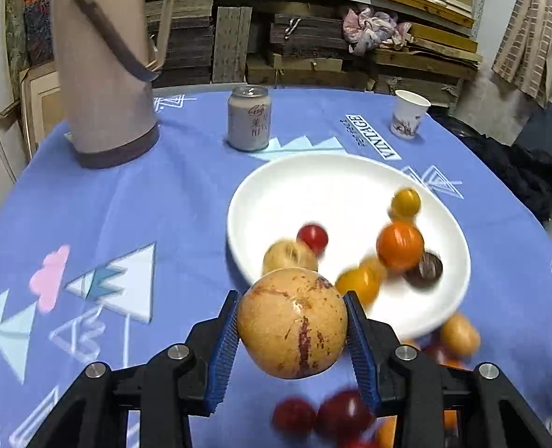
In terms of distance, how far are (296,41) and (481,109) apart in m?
1.18

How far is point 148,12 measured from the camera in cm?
94.6

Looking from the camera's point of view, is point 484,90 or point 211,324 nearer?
point 211,324

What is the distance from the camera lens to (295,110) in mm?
551

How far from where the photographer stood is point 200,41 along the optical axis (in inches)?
43.67

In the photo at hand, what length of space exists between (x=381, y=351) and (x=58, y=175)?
0.50 m

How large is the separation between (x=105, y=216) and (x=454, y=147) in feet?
2.09

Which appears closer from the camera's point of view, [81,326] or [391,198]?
[81,326]

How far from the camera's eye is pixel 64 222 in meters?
0.30

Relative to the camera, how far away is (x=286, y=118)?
0.52m

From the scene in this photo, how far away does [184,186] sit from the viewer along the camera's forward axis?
0.36m

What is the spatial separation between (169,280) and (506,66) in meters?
1.79

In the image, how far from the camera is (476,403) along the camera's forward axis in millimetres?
49

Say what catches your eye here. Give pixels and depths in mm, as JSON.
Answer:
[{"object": "white round plate", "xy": [315, 188], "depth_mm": 354}, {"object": "blue patterned tablecloth", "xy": [129, 206], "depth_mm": 326}]

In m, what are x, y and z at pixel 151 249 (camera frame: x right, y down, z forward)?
(-0.132, 0.027, 0.282)

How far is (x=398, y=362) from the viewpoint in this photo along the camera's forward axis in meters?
0.07

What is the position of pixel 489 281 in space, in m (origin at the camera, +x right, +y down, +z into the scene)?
(0.254, 0.069, 0.269)

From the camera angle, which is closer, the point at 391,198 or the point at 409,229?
the point at 409,229
